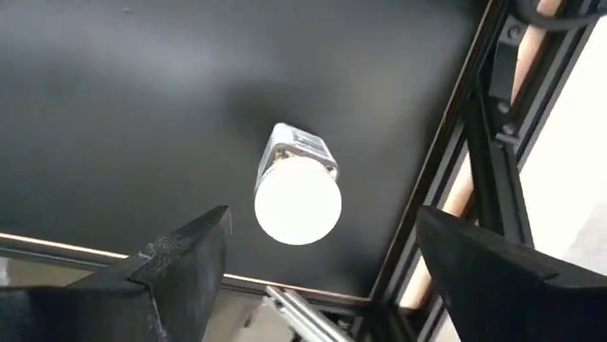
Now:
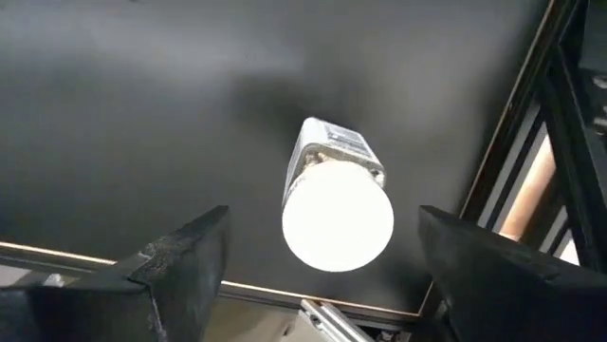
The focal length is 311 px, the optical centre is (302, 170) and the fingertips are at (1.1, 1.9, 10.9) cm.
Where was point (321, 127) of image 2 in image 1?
[289, 131]
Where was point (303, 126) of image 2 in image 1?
[274, 130]
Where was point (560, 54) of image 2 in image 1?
[477, 82]
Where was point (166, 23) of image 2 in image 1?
[158, 29]
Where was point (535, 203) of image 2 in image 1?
[465, 202]
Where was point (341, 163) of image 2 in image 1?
[303, 159]
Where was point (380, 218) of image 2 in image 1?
[331, 205]
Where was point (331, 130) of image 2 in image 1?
[297, 134]
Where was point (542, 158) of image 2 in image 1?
[467, 167]
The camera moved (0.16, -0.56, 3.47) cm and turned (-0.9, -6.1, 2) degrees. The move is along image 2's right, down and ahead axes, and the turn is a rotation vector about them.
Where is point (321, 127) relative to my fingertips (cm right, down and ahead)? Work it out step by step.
Match in image 1: (289, 131)
Lens distortion: small
Corrected for the turn = (289, 131) rotated by (0.9, 6.1, -2) degrees = (321, 126)
Parallax in y = 126 - 127 = -1 px, too small to triangulate
Depth ~ 18.1 cm
Right of the camera = (x - centre x) * depth / focal length = (321 - 302) * 18.1 / 311 = 1.1 cm
Down from the camera = (y - centre y) * depth / focal length = (127 - 170) * 18.1 / 311 = -2.5 cm
From the fingertips = (right, down, depth) - fingertips = (1.1, -2.5, 18.1) - (1.1, 1.9, 10.9) = (0.0, -4.4, 7.2) cm
If I closed now, would that point be between the fingertips? no
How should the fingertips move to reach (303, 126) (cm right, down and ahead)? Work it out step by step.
Match in image 1: (274, 130)
Lens distortion: small
Corrected for the turn = (274, 130) rotated by (0.9, 6.1, -2) degrees = (306, 126)
Parallax in x = 306 - 303 = 3 px, too small to triangulate
Depth ~ 20.4 cm
Right of the camera = (x - centre x) * depth / focal length = (303 - 302) * 20.4 / 311 = 0.1 cm
Down from the camera = (y - centre y) * depth / focal length = (126 - 170) * 20.4 / 311 = -2.9 cm
From the fingertips = (right, down, depth) - fingertips = (0.1, -2.9, 20.4) - (1.1, 1.9, 10.9) = (-1.0, -4.8, 9.5) cm
If I closed now, would that point be between the fingertips? no
